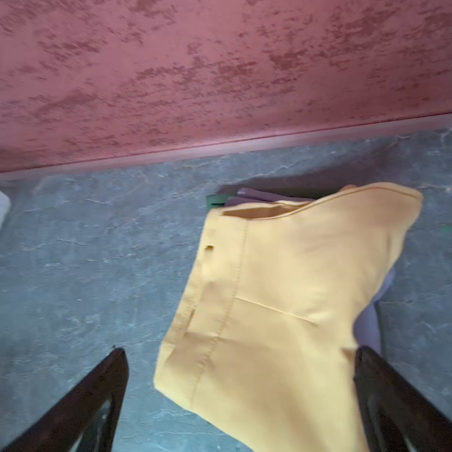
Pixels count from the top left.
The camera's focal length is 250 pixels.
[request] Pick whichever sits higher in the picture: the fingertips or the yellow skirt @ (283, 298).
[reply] The yellow skirt @ (283, 298) is higher in the picture.
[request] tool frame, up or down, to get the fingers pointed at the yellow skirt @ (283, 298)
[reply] You'd move down.
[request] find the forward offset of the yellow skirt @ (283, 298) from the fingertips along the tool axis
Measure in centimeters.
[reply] Estimated 12.7 centimeters.
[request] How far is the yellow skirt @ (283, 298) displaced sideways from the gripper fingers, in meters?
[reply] Just about 0.043 meters right.
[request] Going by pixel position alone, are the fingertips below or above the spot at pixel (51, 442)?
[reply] In the photo, the fingertips are above the spot at pixel (51, 442).
